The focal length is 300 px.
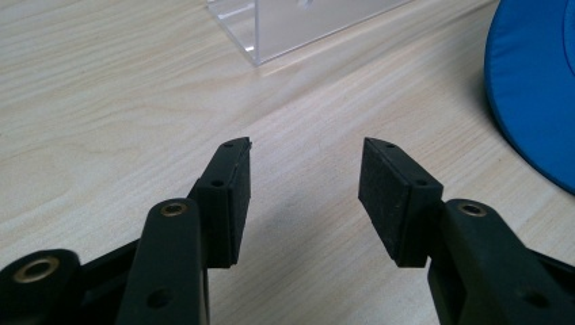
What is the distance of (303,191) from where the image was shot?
135 mm

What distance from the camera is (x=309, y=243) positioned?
124mm

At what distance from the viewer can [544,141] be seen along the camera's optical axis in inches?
6.01

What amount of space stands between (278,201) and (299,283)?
3.6 centimetres

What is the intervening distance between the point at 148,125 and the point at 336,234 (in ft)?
0.346

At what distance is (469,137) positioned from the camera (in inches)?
6.18

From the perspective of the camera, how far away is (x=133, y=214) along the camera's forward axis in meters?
0.125

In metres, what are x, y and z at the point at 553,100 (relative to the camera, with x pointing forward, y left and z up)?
(0.156, -0.142, 0.033)

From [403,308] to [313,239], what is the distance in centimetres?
4.3

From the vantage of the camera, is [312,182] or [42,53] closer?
[312,182]

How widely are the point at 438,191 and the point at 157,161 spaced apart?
0.117m

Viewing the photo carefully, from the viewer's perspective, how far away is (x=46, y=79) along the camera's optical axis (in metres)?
0.156

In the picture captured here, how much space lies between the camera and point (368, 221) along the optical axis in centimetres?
13.0

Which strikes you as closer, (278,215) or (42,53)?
(278,215)

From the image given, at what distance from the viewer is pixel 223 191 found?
0.074 metres

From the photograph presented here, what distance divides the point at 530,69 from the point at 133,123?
0.690 ft

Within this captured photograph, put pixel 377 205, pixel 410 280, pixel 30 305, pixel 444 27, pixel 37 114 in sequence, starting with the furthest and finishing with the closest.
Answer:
pixel 444 27, pixel 37 114, pixel 410 280, pixel 377 205, pixel 30 305

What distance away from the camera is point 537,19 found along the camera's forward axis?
15.4cm

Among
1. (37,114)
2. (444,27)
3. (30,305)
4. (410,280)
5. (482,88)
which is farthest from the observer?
(444,27)

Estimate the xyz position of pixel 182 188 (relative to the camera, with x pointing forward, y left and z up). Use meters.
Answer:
(0.132, 0.047, -0.012)

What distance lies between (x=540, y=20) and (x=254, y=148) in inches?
6.49

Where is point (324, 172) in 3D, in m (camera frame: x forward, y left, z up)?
(0.141, -0.018, -0.005)

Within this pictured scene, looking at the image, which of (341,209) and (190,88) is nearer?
(341,209)
